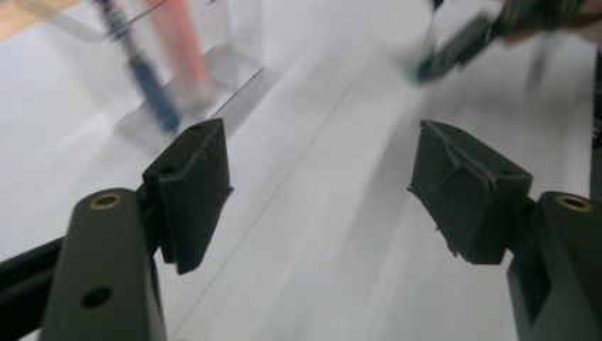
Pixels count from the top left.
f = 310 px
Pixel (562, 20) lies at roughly 15.8 cm from the camera.
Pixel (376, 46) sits 31.3 cm from the camera.
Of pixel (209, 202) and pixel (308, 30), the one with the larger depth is pixel (308, 30).
